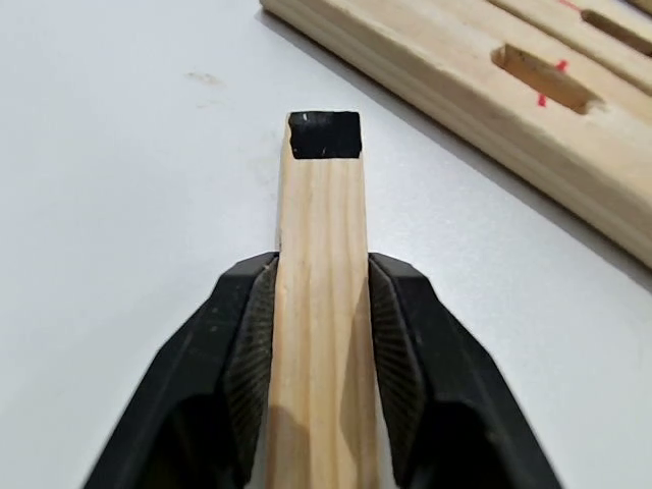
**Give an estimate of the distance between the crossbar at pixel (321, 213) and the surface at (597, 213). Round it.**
10 centimetres

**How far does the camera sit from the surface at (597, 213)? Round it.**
11 centimetres

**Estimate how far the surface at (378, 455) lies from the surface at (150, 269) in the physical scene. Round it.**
9 centimetres

